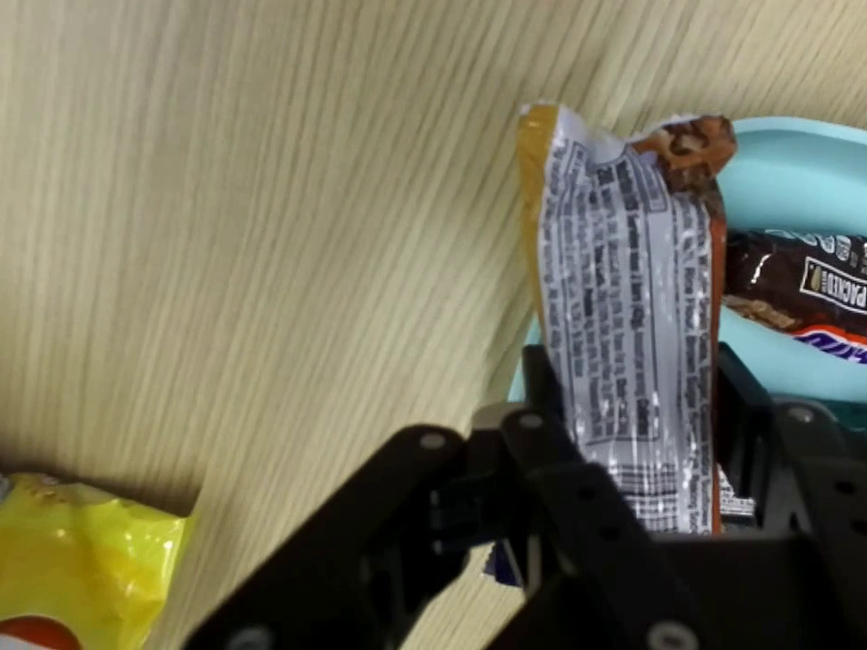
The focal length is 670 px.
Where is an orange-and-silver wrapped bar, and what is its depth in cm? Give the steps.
Position in the image: (629, 258)
Opposite edges: (538, 315), (718, 323)
Size in the image = sqrt((718 - 538)^2 + (323 - 315)^2) = 180 px
Actual size ≈ 4.0 cm
Depth = focal length * actual size / size in the image = 670 * 4.0 / 180 = 14.9 cm
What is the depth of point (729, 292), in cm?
21.2
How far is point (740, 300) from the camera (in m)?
0.21
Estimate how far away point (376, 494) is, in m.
0.10
